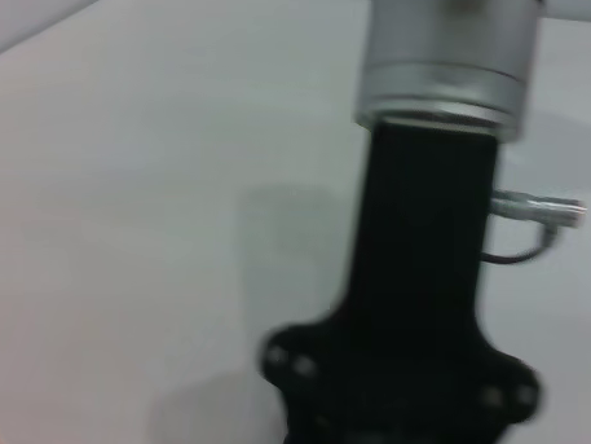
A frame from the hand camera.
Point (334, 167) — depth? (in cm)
Estimated at 52 centimetres.

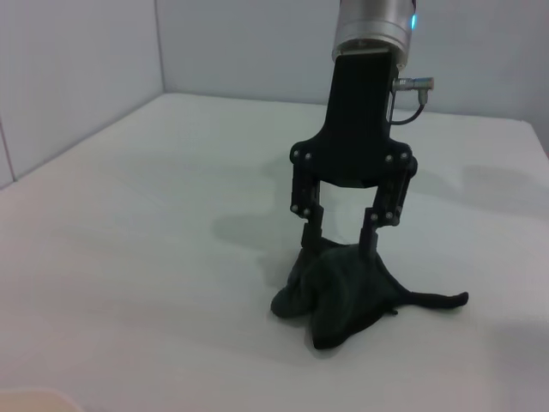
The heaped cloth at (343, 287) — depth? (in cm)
Estimated at 37 centimetres.

